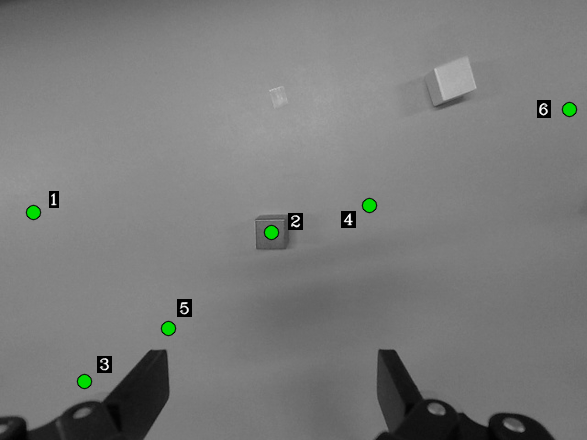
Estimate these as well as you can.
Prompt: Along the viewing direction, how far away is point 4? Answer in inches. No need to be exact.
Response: About 23 inches.

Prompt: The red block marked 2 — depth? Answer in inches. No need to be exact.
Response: About 21 inches.

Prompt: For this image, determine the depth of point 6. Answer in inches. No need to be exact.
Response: About 21 inches.

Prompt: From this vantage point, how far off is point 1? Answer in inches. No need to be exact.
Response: About 25 inches.

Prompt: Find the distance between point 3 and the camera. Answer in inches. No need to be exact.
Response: About 26 inches.

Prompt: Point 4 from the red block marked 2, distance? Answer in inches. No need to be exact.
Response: About 7 inches.

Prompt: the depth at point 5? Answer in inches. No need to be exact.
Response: About 25 inches.

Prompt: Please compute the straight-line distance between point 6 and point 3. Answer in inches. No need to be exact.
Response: About 38 inches.

